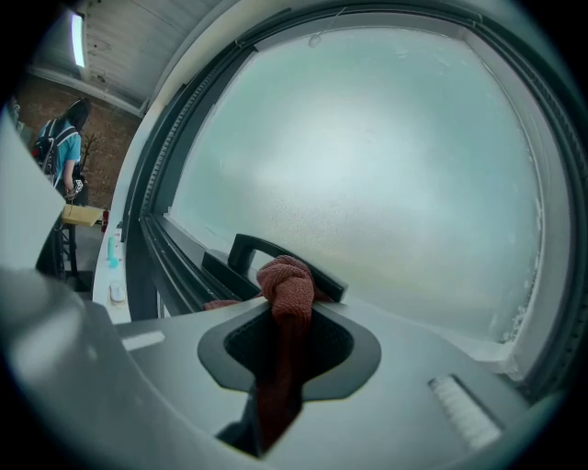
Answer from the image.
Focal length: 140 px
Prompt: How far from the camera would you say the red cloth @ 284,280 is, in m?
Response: 0.091 meters.

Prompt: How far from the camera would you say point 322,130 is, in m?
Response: 0.157 meters.

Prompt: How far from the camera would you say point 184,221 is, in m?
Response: 0.283 meters.

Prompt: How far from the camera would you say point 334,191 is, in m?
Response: 0.143 meters.

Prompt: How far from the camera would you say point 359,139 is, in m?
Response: 0.136 meters.

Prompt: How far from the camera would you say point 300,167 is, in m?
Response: 0.164 meters.

